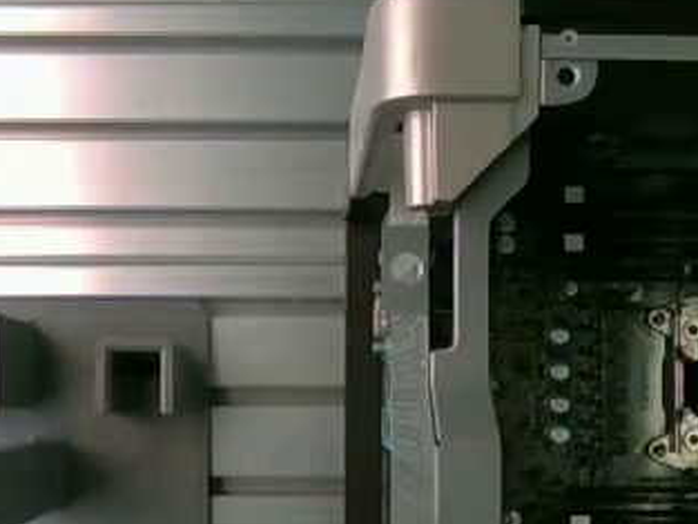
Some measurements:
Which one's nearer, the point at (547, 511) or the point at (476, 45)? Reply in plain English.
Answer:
The point at (476, 45) is closer.
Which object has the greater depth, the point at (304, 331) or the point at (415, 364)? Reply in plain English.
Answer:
The point at (304, 331), by depth.
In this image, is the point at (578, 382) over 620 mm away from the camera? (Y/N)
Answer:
N
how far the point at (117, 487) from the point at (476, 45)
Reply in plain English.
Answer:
I get 244 mm.
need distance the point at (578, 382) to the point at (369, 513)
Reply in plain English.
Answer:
Looks like 105 mm.
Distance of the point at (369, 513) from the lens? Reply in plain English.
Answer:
I'd say 366 mm.
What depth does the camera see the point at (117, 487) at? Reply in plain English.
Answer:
Maybe 373 mm.
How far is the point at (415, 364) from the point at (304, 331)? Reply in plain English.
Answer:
Around 133 mm.
